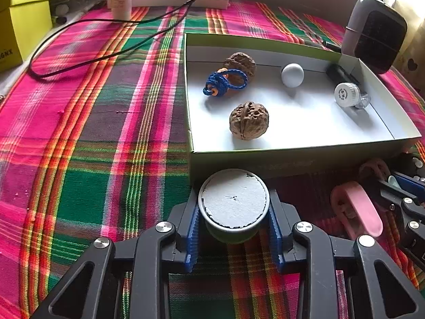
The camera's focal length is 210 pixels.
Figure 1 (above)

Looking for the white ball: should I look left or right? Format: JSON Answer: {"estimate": "right"}
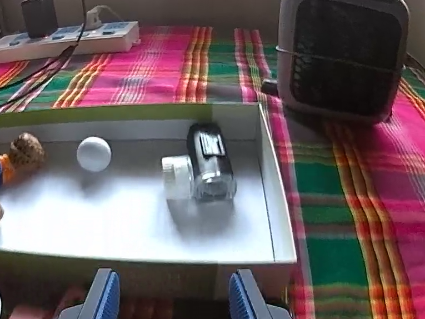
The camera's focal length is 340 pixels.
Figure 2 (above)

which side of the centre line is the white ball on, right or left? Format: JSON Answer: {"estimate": "left"}
